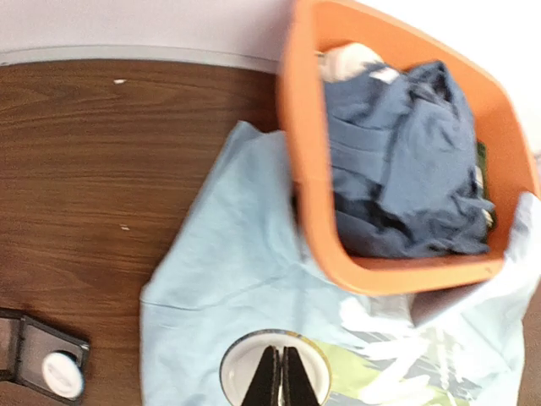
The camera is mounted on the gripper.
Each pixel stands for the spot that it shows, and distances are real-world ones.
| the point at (384, 139)–the point at (436, 34) distance | 193 millimetres |
| the point at (197, 206) z-depth | 232 millimetres |
| closer to viewer the point at (112, 184) vs the round silvery gold-rimmed brooch at pixel (241, 364) | the round silvery gold-rimmed brooch at pixel (241, 364) |
| lens-to-point at (384, 139) distance | 233 millimetres |
| depth to the point at (278, 178) | 230 millimetres |
| camera-to-point at (46, 70) distance | 225 millimetres |
| the point at (308, 224) depth (from camera) | 166 millimetres |
